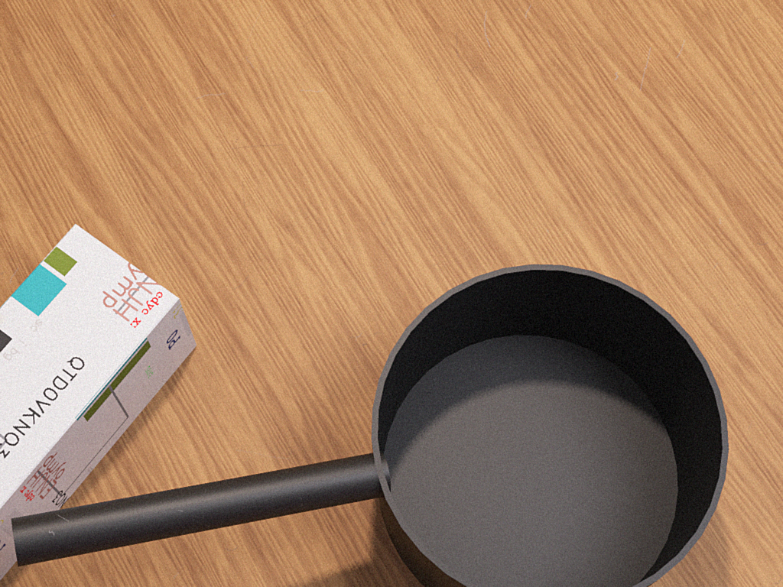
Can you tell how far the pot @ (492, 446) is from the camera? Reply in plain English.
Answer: Its depth is about 29.3 inches.
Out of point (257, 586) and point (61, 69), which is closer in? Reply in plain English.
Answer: The nearer one is point (257, 586).
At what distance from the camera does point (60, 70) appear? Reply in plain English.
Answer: Maybe 32.6 inches.
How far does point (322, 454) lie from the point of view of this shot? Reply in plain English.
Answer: 29.3 inches or so.
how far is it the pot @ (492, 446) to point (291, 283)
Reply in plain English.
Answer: Approximately 5.8 inches.
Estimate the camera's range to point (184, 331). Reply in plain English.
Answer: 28.9 inches from the camera.
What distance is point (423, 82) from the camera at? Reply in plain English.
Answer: It's 32.6 inches away.
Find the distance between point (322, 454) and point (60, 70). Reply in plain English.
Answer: 11.3 inches or so.
